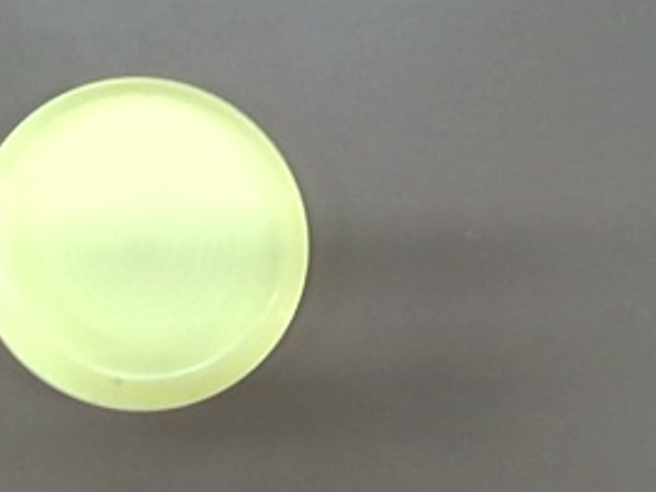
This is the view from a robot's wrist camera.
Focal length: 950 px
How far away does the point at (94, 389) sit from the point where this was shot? 0.534 m, roughly.
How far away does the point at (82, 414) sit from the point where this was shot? 0.547 m, roughly.
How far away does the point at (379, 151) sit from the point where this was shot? 0.534 m, roughly.
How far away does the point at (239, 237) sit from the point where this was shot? 0.532 m, roughly.
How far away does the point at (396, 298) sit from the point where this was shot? 0.550 m, roughly.
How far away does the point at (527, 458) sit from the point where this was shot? 0.573 m, roughly.
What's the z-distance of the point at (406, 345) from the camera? The point at (406, 345) sits about 0.555 m away.
